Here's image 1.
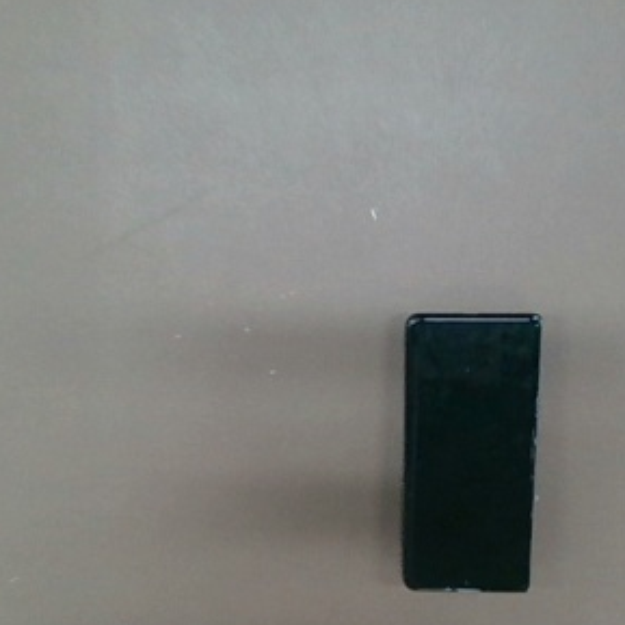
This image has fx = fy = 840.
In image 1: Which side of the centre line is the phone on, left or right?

right

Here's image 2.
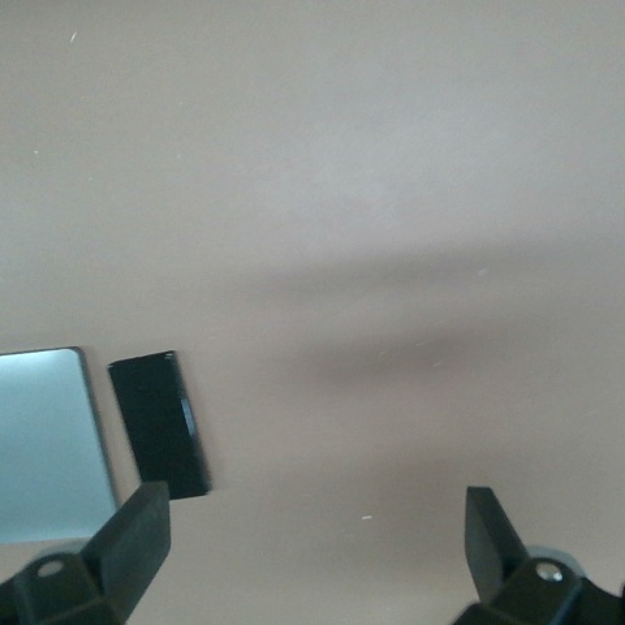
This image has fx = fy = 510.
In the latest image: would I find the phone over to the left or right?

left

